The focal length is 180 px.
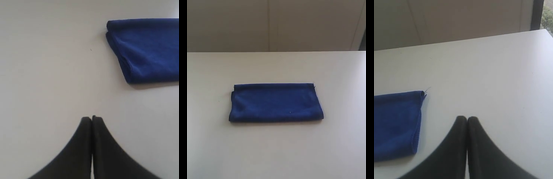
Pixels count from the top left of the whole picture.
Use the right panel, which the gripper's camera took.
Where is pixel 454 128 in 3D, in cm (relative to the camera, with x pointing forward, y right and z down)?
(9.8, -0.5, 2.1)

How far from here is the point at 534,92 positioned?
43.3cm

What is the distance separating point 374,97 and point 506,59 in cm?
37.7

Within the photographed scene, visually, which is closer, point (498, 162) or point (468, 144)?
point (498, 162)

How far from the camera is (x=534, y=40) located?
595 millimetres

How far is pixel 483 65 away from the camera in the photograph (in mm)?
539

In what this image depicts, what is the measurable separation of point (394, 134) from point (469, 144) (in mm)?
341

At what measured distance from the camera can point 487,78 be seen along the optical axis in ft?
1.625

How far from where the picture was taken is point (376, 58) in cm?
67.0

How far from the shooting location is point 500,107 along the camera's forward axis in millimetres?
415

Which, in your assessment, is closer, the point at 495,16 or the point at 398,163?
the point at 398,163

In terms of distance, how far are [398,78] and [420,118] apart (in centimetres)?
19.4

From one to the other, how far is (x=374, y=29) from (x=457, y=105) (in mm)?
568

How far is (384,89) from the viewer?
0.526 metres

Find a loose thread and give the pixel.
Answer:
(427,90)

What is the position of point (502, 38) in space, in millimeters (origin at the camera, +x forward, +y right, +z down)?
(638, 137, -179)

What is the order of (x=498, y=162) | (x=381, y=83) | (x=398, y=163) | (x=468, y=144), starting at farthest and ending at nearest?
(x=381, y=83), (x=398, y=163), (x=468, y=144), (x=498, y=162)

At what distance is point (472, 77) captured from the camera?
50.8 cm
